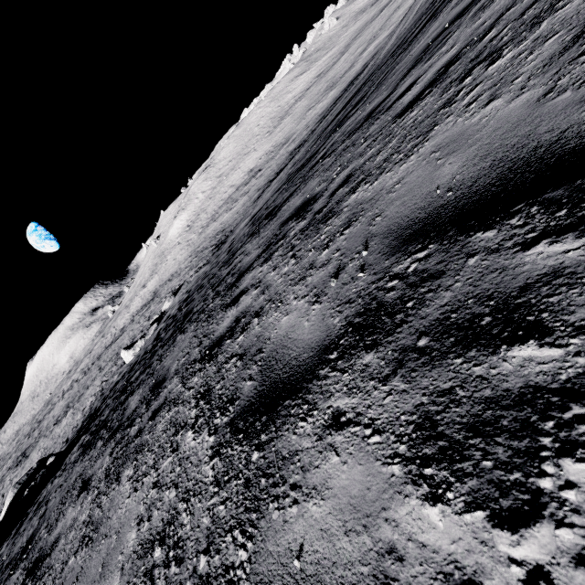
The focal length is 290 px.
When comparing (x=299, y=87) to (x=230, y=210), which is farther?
(x=299, y=87)

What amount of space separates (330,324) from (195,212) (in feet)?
234

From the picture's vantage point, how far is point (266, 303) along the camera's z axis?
10.8ft

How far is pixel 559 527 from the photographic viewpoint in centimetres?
63

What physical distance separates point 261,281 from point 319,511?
3.23 meters

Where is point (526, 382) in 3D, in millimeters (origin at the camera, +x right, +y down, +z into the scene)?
(672, 258, 838)

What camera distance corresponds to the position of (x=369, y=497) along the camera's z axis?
99 centimetres

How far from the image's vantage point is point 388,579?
0.81m

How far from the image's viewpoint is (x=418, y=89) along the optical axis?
3.97 meters

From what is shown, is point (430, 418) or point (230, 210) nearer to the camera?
point (430, 418)

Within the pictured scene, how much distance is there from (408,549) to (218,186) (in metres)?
69.6

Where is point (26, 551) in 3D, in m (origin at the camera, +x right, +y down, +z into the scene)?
(-4.82, 4.70, 5.30)

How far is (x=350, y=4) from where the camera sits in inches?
3142

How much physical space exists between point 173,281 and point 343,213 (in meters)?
44.1

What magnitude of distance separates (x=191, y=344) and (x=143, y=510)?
3.17m

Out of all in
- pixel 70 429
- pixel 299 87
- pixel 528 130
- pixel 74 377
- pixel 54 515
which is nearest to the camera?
pixel 528 130

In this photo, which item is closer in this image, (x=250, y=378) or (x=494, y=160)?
(x=494, y=160)

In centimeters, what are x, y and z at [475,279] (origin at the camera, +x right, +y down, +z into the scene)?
(76, -5, 121)

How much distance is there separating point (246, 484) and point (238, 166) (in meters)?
65.8

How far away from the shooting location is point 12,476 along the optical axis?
145ft

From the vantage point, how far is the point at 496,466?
774 mm

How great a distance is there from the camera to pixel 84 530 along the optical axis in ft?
11.0

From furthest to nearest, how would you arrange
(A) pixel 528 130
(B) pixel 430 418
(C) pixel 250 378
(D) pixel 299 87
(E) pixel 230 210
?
(D) pixel 299 87 > (E) pixel 230 210 > (C) pixel 250 378 > (A) pixel 528 130 > (B) pixel 430 418
